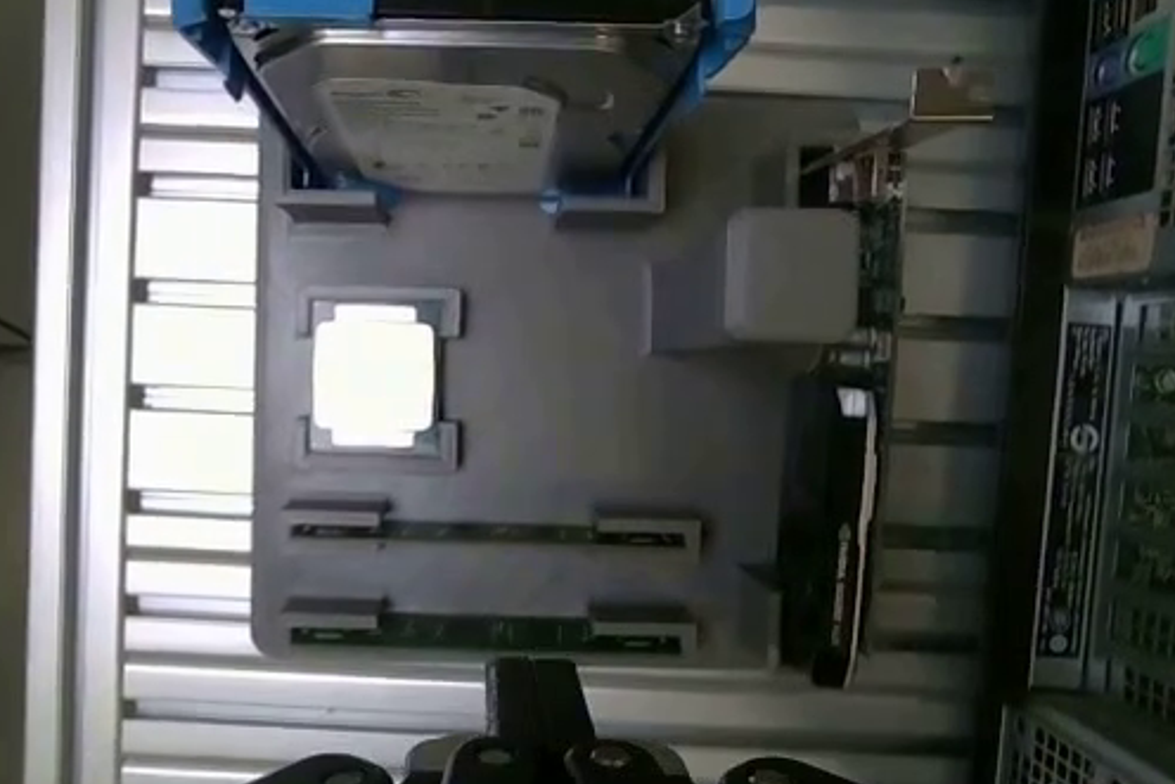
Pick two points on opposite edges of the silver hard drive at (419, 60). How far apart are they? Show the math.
True span ≈ 11.3 cm
Endpoints: (201, 51), (715, 74)
Span in pixels = √((715 - 201)² + (74 - 51)²) = 515 px
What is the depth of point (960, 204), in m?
0.343
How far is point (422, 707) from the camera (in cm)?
35.8
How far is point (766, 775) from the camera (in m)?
0.103
